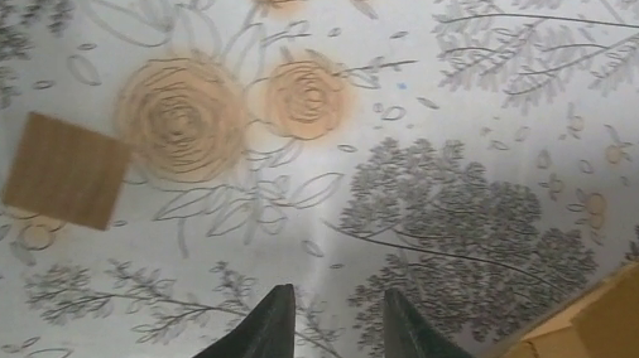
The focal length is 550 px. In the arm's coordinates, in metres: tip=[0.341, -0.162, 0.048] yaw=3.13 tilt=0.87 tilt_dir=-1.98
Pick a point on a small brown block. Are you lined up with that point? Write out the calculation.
Small brown block: at (70, 163)
Spot straight below the gripper: (292, 275)
Error right in the picture ≈ -0.066 m
Error up in the picture ≈ 0.037 m
Picture right, in the arm's axes = (cos(yaw), sin(yaw)) = (cos(3.13), sin(3.13)) = (-1.000, 0.012)
Picture up, in the arm's axes = (-sin(yaw), cos(yaw)) = (-0.012, -1.000)
Move = error right × picture right + error up × picture up = -0.066 × (-1.000, 0.012) + 0.037 × (-0.012, -1.000) = (0.066, -0.038) m
New position = tip + move = (0.341, -0.162) + (0.066, -0.038) = (0.407, -0.200) m
Distance to move = √(0.066² + (-0.038)²) = 0.076 m
Lined up (within 0.02 m)? 0.076 ≥ 0.02, so no
